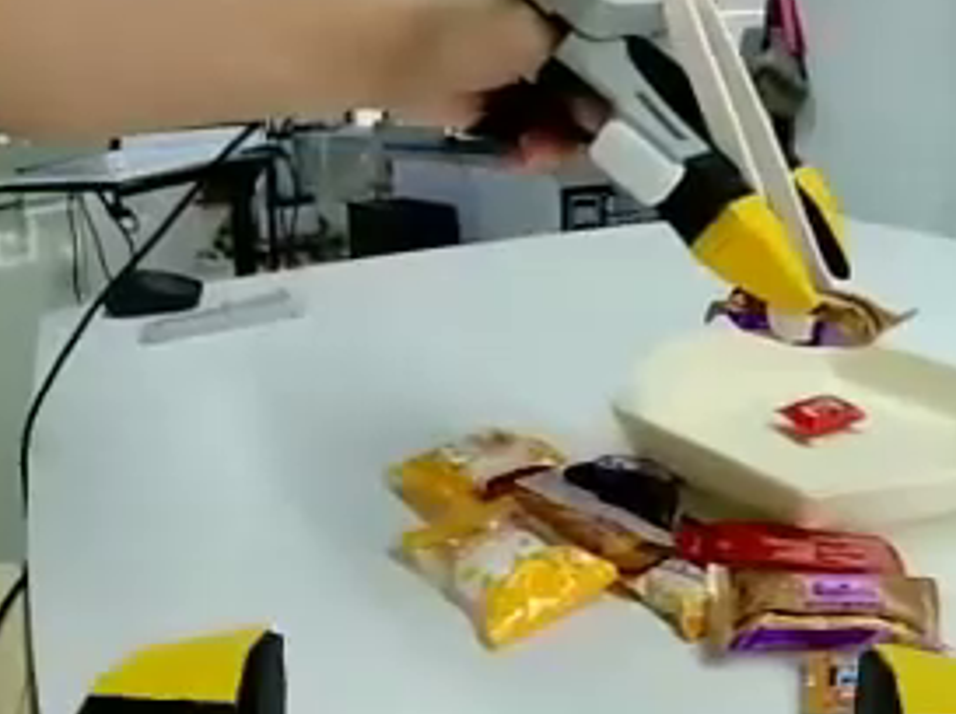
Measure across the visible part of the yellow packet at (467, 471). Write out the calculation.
True size ≈ 7.0 cm
Endpoints: (402, 500), (541, 440)
Size in the image = √((541 − 402)² + (500 − 440)²) = 151 px
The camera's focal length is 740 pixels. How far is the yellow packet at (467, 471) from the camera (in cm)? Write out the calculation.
Depth = focal length × true size ÷ size in the image = 740 × 7.0 ÷ 151 = 34.3 cm
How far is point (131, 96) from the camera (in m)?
0.255
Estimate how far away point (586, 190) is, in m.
2.540
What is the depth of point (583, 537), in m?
0.270
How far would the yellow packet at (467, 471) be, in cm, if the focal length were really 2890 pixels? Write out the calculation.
Depth = focal length × true size ÷ size in the image = 2890 × 7.0 ÷ 151 = 134.0 cm
